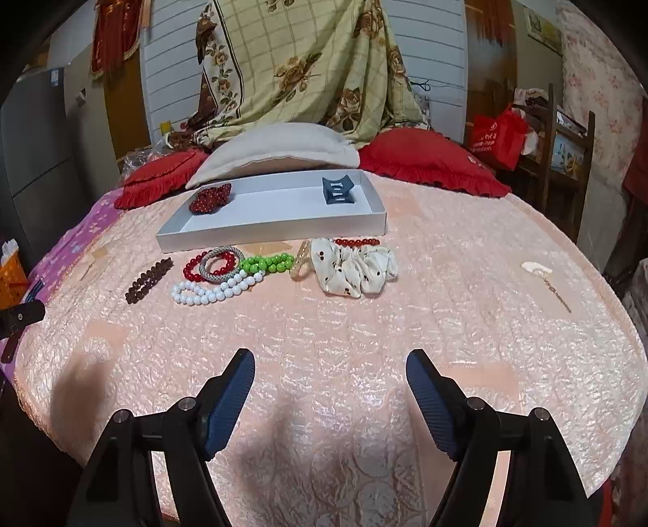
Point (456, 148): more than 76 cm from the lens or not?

no

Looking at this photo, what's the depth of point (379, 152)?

That's 54.2 cm.

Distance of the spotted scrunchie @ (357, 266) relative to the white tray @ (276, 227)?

12.9 cm or so.

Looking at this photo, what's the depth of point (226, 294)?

It's 24.4 cm away.

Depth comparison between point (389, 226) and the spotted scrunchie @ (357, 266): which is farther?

Point (389, 226), I'd say.

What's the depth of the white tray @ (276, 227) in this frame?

That's 30.6 cm.

